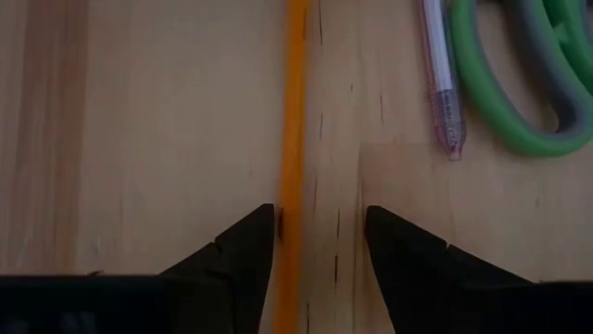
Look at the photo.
(1) If a cursor that belongs on the green-handled scissors at (554, 35) sat on the orange pencil at (291, 190) instead, which way would it be off, right or left?
Solution: left
(2) In the camera image, which side of the green-handled scissors at (554, 35), right or left, is the one farther from the gripper?
Solution: right
